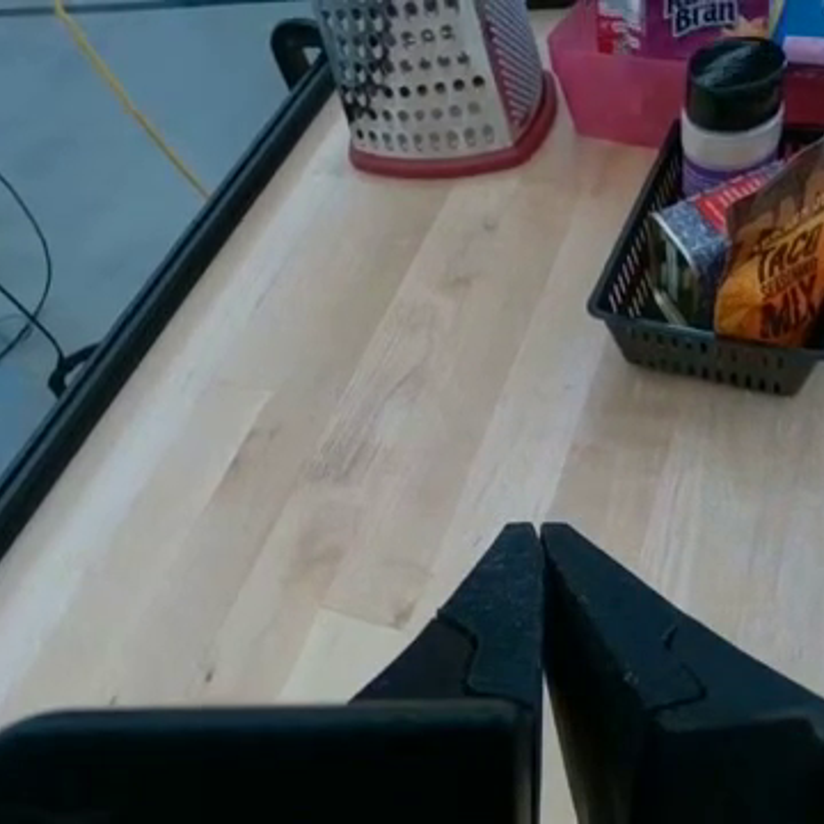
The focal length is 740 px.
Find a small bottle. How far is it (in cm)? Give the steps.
Position in the image: (735, 69)
Edge pixels: (683, 114), (781, 121)
Size in the image = sqrt((781 - 683)^2 + (121 - 114)^2) = 98 px
Real size ≈ 4.5 cm
Distance from the camera = focal length * real size / size in the image = 740 * 4.5 / 98 = 34.0 cm
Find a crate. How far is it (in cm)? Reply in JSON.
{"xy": [678, 351], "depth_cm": 35.6}
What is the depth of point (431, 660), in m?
0.066
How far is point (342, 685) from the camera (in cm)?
33.2
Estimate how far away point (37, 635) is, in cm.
38.7
